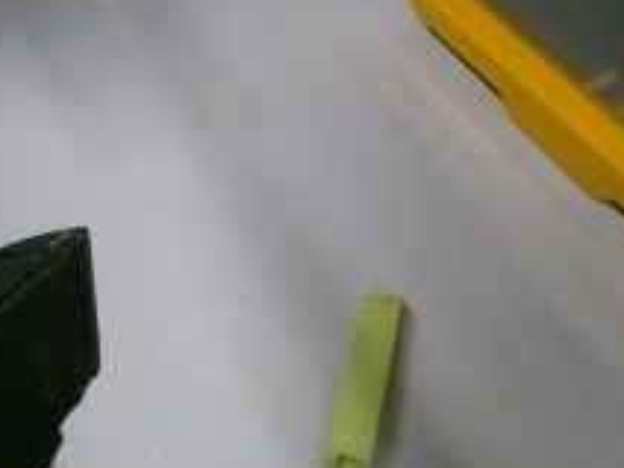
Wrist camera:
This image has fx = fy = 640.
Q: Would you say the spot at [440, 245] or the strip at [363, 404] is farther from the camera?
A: The spot at [440, 245] is the farther one.
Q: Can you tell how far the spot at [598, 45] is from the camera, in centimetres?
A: About 20.8 centimeters.
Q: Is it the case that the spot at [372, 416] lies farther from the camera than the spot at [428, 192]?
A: No.
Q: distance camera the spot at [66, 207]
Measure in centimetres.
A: I'd estimate 25.7 centimeters.
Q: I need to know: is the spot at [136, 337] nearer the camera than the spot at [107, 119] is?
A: Yes.
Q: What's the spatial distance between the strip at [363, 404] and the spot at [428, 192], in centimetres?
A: They're about 8.7 centimeters apart.
